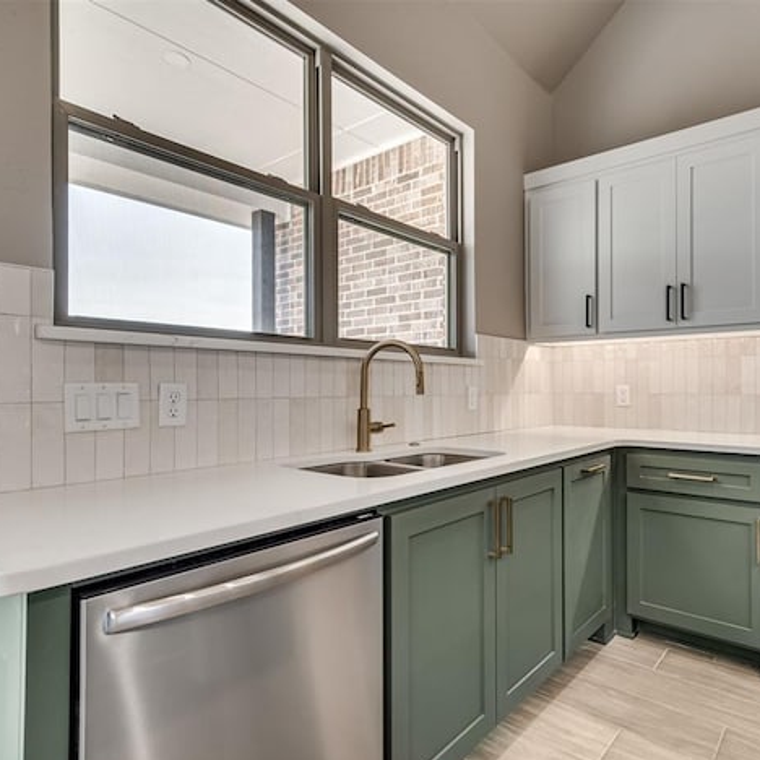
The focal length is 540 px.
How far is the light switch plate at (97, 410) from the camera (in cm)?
137.7
